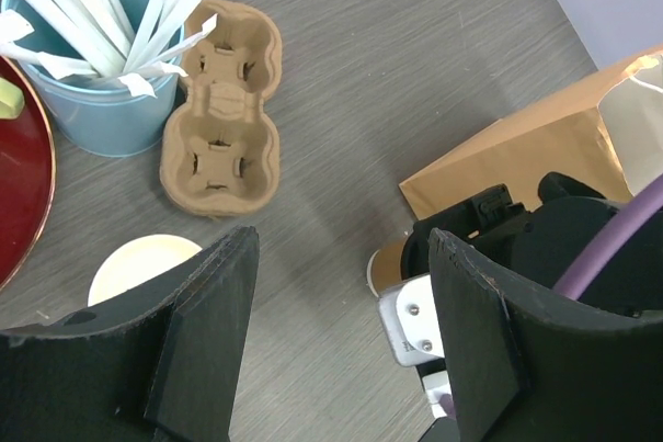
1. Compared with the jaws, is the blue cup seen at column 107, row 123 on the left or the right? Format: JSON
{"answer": "left"}
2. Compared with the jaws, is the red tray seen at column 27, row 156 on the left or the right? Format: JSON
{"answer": "left"}
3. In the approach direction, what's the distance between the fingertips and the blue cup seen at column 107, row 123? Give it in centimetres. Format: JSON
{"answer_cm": 16.2}
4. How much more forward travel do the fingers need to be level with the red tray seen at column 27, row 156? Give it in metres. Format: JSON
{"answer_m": 0.172}
